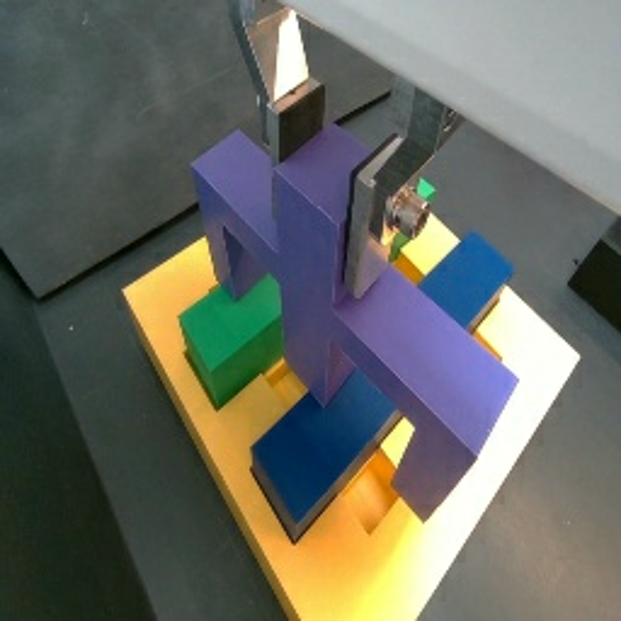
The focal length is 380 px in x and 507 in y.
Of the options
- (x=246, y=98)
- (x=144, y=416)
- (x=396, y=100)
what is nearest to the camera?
(x=396, y=100)

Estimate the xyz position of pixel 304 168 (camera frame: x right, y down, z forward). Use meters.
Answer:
(0.000, -0.038, 0.133)

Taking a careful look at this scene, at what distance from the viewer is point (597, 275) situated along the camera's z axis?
343 millimetres

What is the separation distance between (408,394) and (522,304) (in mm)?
195

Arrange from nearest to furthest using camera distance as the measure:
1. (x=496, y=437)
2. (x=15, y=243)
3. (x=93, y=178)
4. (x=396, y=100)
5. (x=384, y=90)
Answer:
(x=396, y=100) → (x=496, y=437) → (x=15, y=243) → (x=93, y=178) → (x=384, y=90)

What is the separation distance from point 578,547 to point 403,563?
0.150 m

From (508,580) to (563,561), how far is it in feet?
0.140

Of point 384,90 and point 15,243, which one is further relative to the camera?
point 384,90

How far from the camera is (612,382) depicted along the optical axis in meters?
0.321

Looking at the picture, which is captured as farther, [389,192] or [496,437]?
[496,437]

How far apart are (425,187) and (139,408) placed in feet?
0.814

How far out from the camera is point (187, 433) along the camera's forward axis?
27.4cm

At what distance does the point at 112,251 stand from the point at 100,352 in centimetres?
7.5

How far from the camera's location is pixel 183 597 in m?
0.227

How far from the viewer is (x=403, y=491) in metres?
0.177

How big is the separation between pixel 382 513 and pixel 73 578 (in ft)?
0.555

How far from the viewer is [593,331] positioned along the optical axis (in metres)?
0.345

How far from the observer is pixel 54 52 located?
0.301 m

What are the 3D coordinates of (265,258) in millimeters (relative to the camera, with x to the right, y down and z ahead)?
(-17, -18, 170)

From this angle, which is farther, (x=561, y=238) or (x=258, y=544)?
(x=561, y=238)

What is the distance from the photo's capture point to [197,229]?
0.368m

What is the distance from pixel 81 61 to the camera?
311mm

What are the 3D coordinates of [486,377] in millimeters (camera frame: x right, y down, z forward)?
(65, 17, 134)
